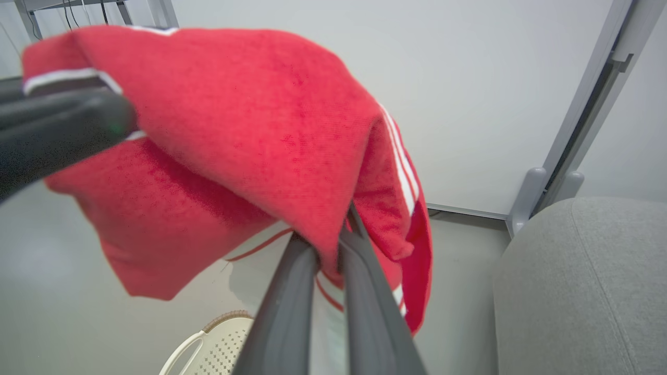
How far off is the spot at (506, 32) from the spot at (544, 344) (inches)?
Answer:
My estimate is 21.0 in.
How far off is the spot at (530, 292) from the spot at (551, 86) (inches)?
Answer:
My estimate is 16.8 in.
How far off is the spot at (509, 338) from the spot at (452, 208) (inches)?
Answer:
My estimate is 17.0 in.
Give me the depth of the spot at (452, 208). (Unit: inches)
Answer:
I'd estimate 29.9 in.
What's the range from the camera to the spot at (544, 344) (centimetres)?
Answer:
The camera is 28.6 cm from the spot at (544, 344).
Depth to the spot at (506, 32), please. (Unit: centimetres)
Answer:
The depth is 47.9 cm.
